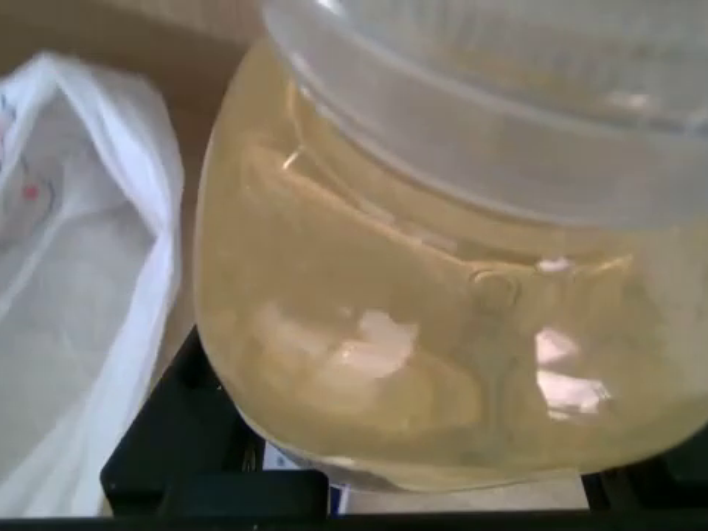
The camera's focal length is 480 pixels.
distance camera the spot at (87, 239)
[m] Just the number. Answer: 0.372
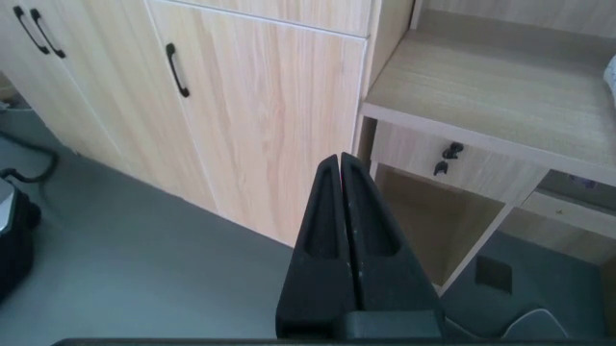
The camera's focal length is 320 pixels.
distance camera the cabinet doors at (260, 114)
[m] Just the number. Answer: 0.663
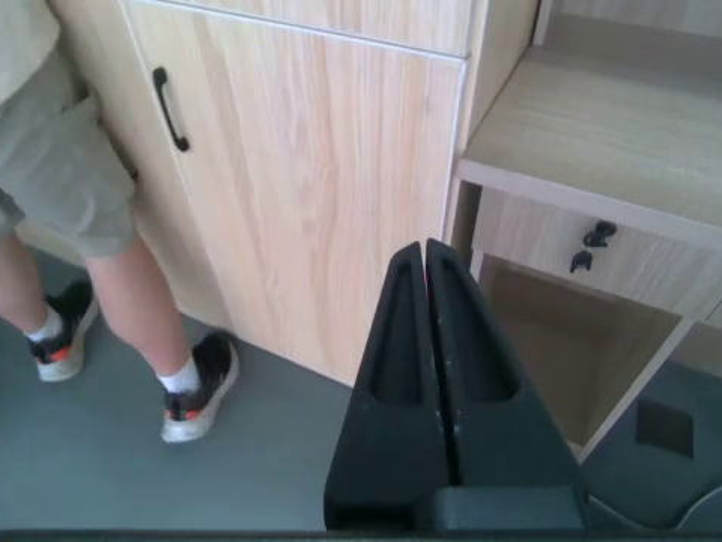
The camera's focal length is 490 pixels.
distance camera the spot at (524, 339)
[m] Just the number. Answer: 1.049
